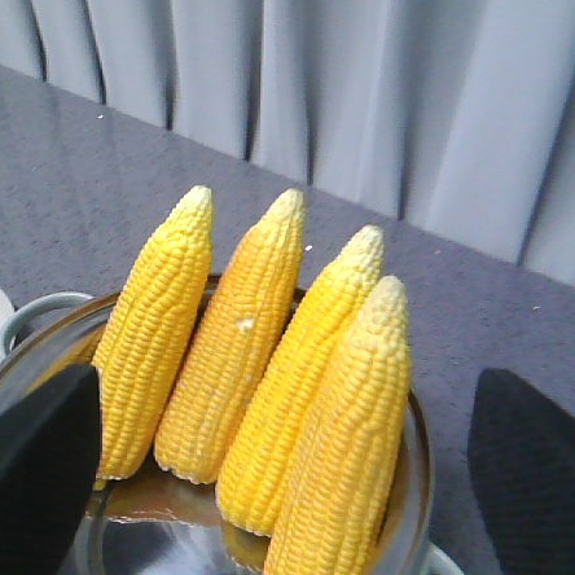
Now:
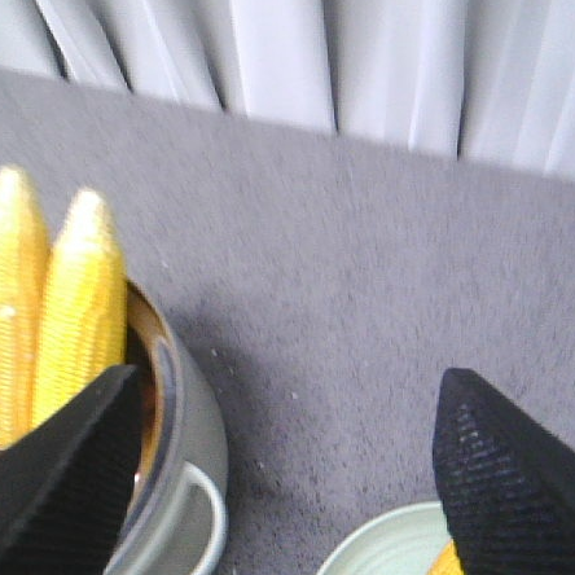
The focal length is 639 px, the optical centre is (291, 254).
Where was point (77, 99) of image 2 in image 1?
[258, 173]
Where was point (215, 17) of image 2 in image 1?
[431, 125]
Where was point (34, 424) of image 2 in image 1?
[230, 453]
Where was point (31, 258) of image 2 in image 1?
[283, 276]
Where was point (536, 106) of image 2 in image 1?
out of view
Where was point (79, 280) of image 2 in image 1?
[340, 306]
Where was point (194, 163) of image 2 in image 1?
hidden
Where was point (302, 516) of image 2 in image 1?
out of view
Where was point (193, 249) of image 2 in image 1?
hidden
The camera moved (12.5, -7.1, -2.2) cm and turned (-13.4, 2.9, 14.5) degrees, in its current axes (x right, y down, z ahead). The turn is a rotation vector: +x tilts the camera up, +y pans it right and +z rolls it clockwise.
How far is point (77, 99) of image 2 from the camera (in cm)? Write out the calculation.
Match in image 1: (258, 173)
Lens distortion: small
With the camera's turn undone = (258, 173) rotated by (13.4, -2.9, -14.5) degrees = (183, 31)
Shift in x = 183 - 77 = 106 px
Pixels from centre = 183 - 291 = -108 px
Depth = (focal length * move right - pixels from centre * move ahead) / shift = (639 * 12.5 - (-108) * (-2.2)) / 106 = (7987.5 - 237.6) / 106 = 7749.9 / 106 = 73.1 cm
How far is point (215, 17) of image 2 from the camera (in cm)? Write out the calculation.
Match in image 1: (431, 125)
Lens distortion: small
With the camera's turn undone = (431, 125) rotated by (13.4, -2.9, -14.5) degrees = (349, -68)
Shift in x = 349 - 215 = 134 px
Pixels from centre = 349 - 291 = 58 px
Depth = (focal length * move right - pixels from centre * move ahead) / shift = (639 * 12.5 - 58 * (-2.2)) / 134 = (7987.5 - (-127.6)) / 134 = 8115.1 / 134 = 60.6 cm
